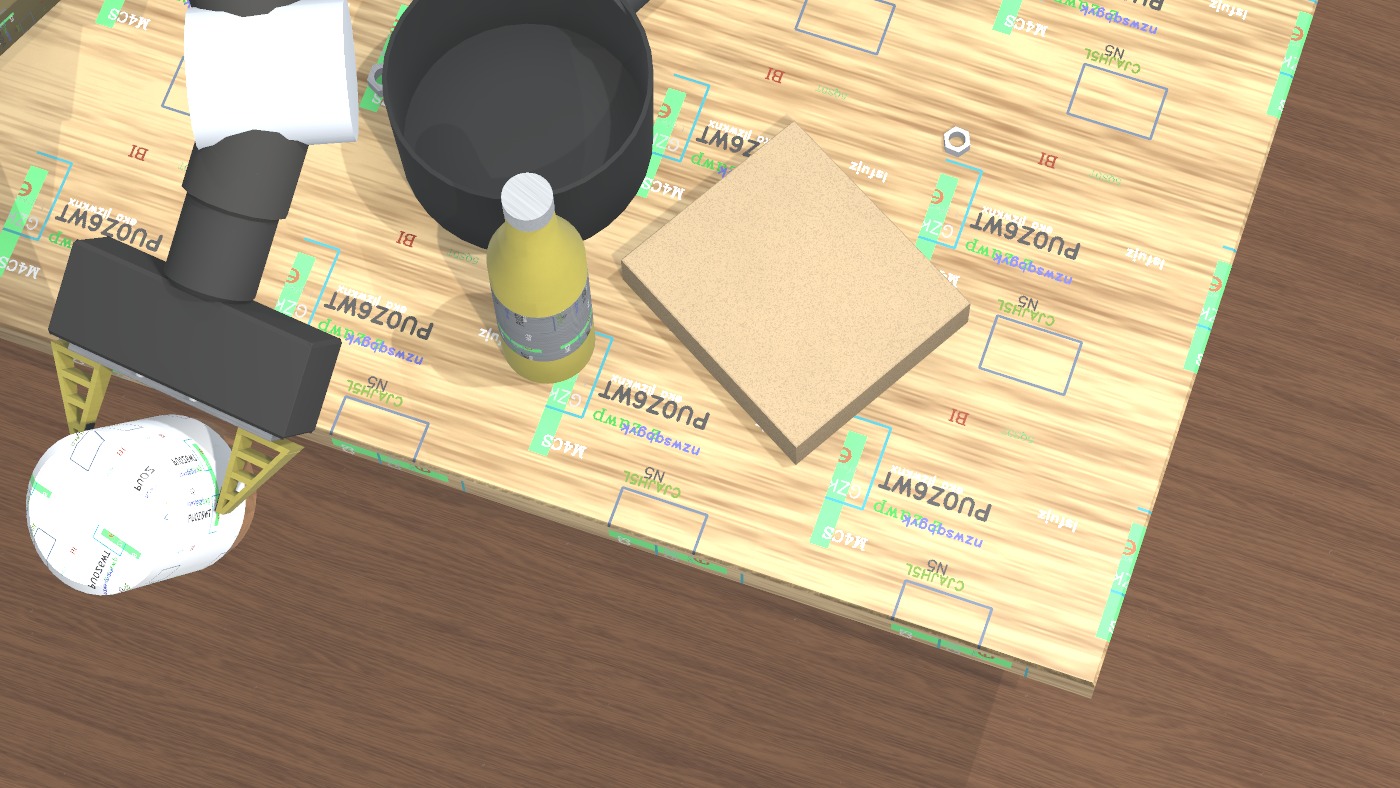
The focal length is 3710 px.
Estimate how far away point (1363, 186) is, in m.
3.289
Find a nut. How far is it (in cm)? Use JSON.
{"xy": [959, 134], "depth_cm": 239.6}
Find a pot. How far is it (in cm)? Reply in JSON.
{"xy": [521, 107], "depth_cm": 240.8}
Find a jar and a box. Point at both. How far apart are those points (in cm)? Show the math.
Jar: at (134, 503), depth ~ 192.9 cm
Box: at (795, 291), depth ~ 232.8 cm
Difference across the image ~ 37.5 cm
Depth difference = 232.8 - 192.9 = 39.9 cm
Distance = sqrt(difference across the image**2 + depth difference**2) = sqrt(37.5**2 + 39.9**2) = 54.8 cm
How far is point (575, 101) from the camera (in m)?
2.409
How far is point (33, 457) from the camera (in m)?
3.220
